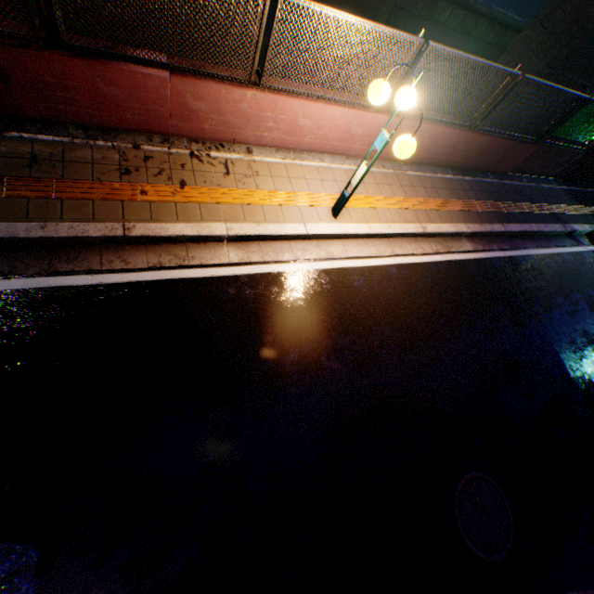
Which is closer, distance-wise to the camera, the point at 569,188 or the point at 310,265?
the point at 310,265

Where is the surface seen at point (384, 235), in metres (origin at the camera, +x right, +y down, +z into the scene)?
(1.74, -1.23, 5.90)

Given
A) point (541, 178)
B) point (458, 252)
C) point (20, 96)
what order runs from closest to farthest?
point (20, 96) → point (458, 252) → point (541, 178)

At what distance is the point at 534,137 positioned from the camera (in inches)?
302

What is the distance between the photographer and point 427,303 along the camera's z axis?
568cm

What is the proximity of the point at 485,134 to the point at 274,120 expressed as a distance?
17.2 ft

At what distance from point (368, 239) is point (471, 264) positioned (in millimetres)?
2662

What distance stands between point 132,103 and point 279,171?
2466mm

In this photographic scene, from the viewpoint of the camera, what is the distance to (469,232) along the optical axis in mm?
6852

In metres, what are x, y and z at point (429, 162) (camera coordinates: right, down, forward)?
(3.25, -3.29, 7.29)

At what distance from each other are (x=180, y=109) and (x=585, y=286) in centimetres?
1043

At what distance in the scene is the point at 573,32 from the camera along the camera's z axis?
7102 mm

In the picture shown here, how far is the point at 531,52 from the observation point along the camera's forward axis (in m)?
7.85

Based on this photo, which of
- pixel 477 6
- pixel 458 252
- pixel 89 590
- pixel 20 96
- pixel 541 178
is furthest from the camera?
pixel 477 6

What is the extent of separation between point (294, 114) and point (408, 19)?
17.7 meters

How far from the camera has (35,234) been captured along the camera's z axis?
3.63 m

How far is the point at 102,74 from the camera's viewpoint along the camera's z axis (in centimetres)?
394

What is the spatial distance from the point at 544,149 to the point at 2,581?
12.7 meters

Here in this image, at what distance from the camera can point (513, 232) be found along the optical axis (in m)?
7.58

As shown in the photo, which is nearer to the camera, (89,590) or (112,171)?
(89,590)

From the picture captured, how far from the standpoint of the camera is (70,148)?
429 cm

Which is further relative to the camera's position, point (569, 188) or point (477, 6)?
point (477, 6)

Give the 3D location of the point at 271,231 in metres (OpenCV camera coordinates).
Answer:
(-0.42, -1.07, 4.88)
